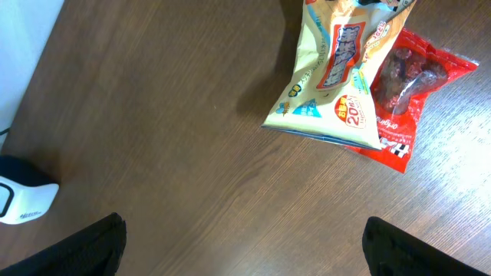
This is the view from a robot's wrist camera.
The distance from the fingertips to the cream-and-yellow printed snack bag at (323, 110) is 21 centimetres.
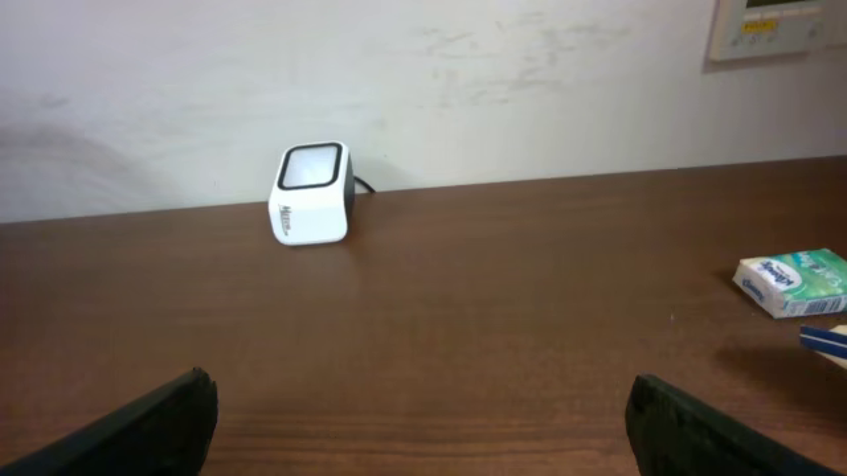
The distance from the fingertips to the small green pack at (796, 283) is 37 centimetres.
